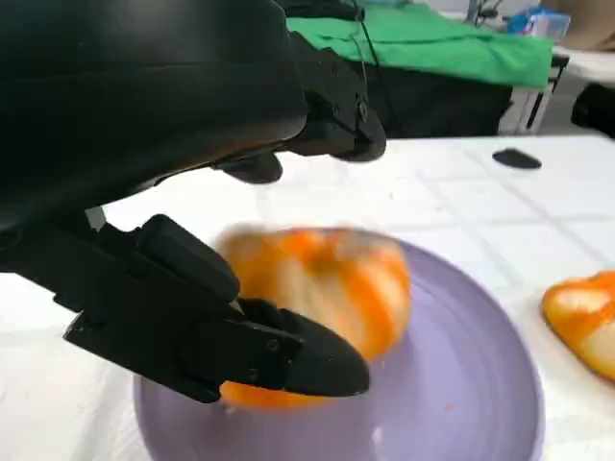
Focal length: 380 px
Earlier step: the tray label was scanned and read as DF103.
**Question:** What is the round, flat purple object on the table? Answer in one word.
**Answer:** Plate

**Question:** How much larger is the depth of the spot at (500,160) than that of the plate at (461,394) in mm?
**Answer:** approx. 278 mm

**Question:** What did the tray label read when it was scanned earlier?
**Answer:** The tray label read DF103.

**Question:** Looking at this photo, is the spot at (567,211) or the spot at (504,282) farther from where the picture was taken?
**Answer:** the spot at (567,211)

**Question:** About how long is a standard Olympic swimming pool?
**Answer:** About 50 metres

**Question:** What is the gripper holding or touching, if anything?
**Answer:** The gripper appears to have its fingers around an orange and cream-coloured item that looks like a bread roll.

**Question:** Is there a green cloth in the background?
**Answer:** Yes, there is.

